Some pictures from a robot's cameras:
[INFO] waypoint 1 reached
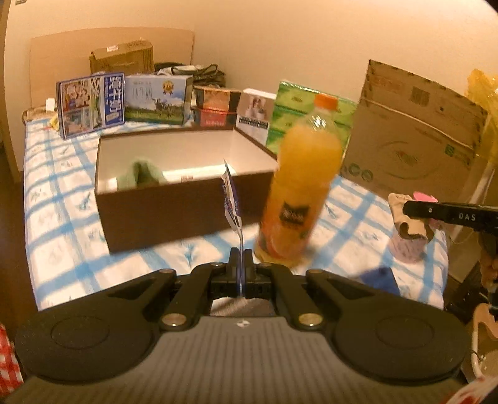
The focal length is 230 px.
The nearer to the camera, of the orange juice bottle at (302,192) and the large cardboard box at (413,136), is the orange juice bottle.
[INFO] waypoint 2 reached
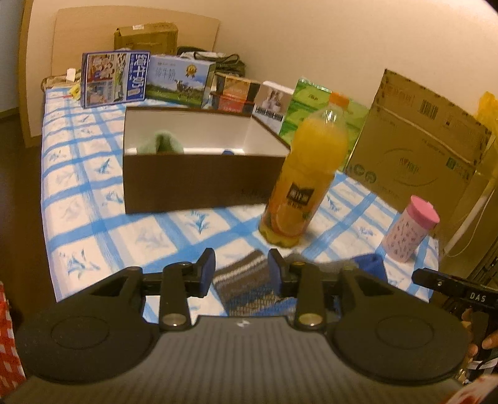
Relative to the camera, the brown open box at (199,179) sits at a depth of 0.385m.
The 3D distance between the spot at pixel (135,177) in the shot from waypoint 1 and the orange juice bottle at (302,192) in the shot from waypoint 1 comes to 0.310m.
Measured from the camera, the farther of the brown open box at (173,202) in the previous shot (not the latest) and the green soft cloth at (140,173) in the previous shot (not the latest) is the green soft cloth.
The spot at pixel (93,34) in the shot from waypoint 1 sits 1.009m from the camera.
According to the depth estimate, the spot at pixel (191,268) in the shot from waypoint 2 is 0.099m from the camera.
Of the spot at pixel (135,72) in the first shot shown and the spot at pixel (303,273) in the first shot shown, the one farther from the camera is the spot at pixel (135,72) in the first shot shown.
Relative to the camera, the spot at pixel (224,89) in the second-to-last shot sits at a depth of 0.833m.
